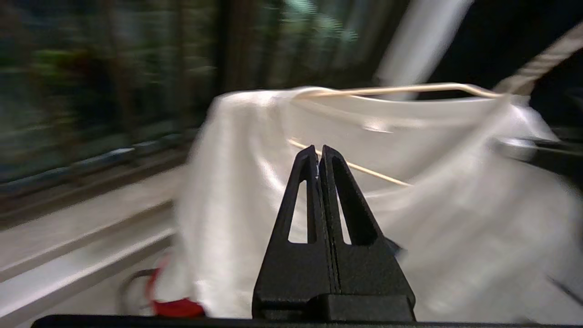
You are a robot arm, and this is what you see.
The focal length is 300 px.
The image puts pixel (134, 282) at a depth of 79.6 cm.
